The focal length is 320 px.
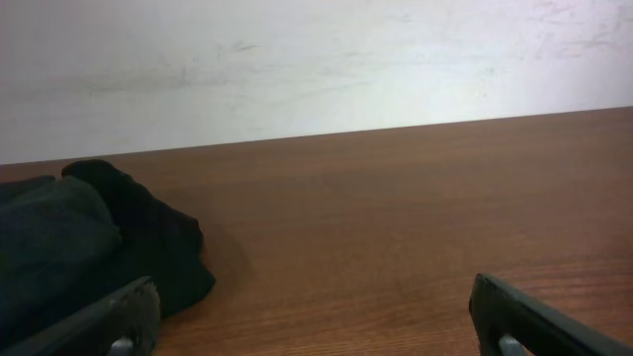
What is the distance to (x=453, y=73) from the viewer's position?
1.966 ft

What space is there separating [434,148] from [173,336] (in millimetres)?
467

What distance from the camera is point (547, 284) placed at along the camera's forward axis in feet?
0.975

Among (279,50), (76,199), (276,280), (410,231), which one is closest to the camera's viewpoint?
(76,199)

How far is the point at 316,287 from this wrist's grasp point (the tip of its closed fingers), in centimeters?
22.6

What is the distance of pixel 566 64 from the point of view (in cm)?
61.4

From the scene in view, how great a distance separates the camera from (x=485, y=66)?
1.967 ft

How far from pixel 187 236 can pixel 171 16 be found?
14.69 inches

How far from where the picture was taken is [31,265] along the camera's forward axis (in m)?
0.222

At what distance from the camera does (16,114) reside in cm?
55.4

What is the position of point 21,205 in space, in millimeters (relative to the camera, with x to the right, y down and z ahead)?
(-227, 20, 243)

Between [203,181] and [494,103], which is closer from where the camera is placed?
[203,181]

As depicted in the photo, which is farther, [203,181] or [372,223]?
[203,181]

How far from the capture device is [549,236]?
352 mm

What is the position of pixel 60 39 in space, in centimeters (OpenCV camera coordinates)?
(-40.9, -22.2, 50.5)

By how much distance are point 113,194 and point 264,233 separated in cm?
16.5

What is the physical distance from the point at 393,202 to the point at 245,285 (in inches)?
8.46

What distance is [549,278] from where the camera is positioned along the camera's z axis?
0.304 m

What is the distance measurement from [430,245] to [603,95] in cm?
60.6

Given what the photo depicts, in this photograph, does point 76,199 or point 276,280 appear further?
point 276,280

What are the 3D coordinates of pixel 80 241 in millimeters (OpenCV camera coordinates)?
(-182, 48, 244)

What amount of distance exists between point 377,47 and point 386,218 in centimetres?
32.6

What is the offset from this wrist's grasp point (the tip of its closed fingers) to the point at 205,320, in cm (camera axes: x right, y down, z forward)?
(-9.9, 9.3, 18.8)

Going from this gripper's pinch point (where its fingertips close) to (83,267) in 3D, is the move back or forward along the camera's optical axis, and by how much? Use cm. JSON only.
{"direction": "forward", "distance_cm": 14.7}

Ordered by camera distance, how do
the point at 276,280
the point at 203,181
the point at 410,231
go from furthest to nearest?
the point at 203,181, the point at 410,231, the point at 276,280

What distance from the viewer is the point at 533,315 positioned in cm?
6.9

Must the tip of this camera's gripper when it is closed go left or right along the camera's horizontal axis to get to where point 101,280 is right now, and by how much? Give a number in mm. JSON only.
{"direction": "left", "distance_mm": 166}
